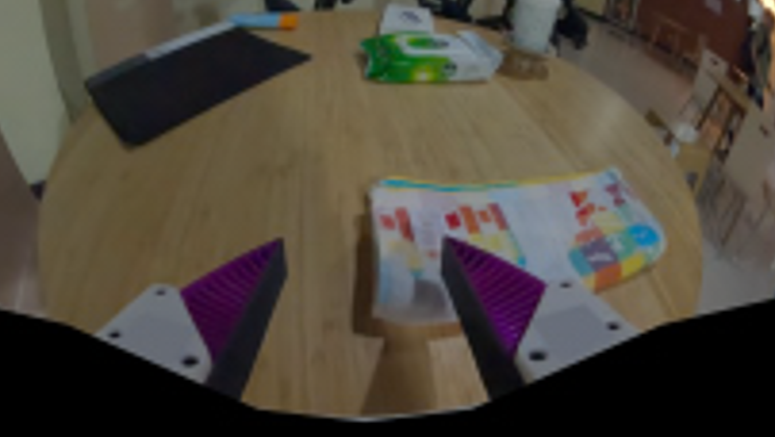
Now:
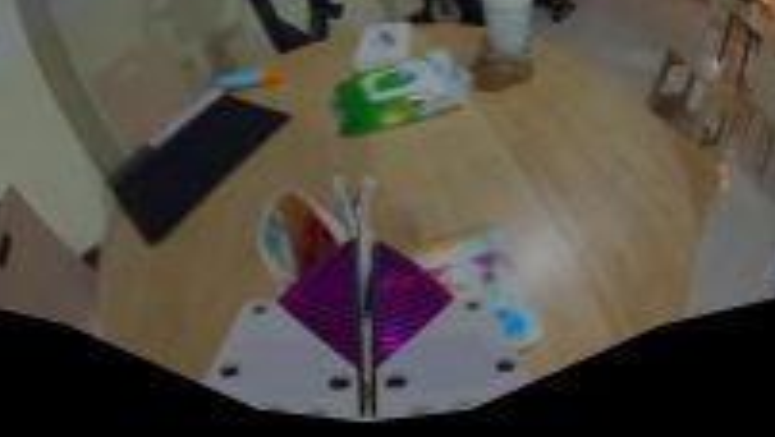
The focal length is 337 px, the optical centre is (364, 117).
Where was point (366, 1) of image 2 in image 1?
[362, 7]
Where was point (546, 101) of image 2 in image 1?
[563, 96]
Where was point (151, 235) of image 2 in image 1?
[131, 139]
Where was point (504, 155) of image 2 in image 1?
[532, 126]
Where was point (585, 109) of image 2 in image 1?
[597, 110]
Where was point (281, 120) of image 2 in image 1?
[300, 59]
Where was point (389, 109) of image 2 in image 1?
[421, 66]
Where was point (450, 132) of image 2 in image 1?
[479, 99]
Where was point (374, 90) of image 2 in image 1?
[408, 46]
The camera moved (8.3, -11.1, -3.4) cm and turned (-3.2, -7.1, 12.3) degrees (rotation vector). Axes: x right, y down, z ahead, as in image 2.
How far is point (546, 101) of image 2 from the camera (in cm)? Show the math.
Match in image 1: (563, 96)
Lens distortion: too large to triangulate
Depth ≈ 47.4 cm
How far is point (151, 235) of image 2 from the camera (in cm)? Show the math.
Match in image 1: (131, 139)
Lens distortion: too large to triangulate
Depth ≈ 38.3 cm
